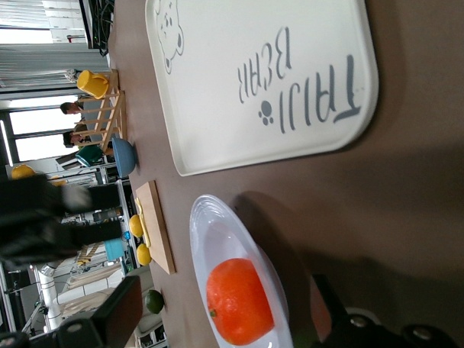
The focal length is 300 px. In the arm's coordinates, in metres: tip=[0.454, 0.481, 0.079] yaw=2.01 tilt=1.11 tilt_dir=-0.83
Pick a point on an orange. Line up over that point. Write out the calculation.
Orange: pixel (240, 311)
Where the gripper would land: (331, 240)
Offset right in the picture ≈ -0.048 m
Offset up in the picture ≈ -0.086 m
Picture right, in the arm's axes = (cos(yaw), sin(yaw)) = (cos(2.01), sin(2.01)) = (-0.425, 0.905)
Picture up, in the arm's axes = (-sin(yaw), cos(yaw)) = (-0.905, -0.425)
Move = offset right × picture right + offset up × picture up = -0.048 × (-0.425, 0.905) + (-0.086) × (-0.905, -0.425) = (0.098, -0.007) m
Goal = tip + move = (0.454, 0.481) + (0.098, -0.007) = (0.552, 0.474) m
Distance to move = √(0.098² + (-0.007)²) = 0.098 m
Lined up before moving (within 0.02 m)? 0.098 ≥ 0.02, so no
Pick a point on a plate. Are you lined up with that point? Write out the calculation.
Plate: pixel (221, 239)
Where the gripper would land: (331, 240)
Offset right in the picture ≈ -0.143 m
Offset up in the picture ≈ -0.080 m
Picture right, in the arm's axes = (cos(yaw), sin(yaw)) = (cos(2.01), sin(2.01)) = (-0.425, 0.905)
Picture up, in the arm's axes = (-sin(yaw), cos(yaw)) = (-0.905, -0.425)
Move = offset right × picture right + offset up × picture up = -0.143 × (-0.425, 0.905) + (-0.080) × (-0.905, -0.425) = (0.133, -0.095) m
Goal = tip + move = (0.454, 0.481) + (0.133, -0.095) = (0.587, 0.386) m
Distance to move = √(0.133² + (-0.095)²) = 0.163 m
Lined up (within 0.02 m)? 0.163 ≥ 0.02, so no
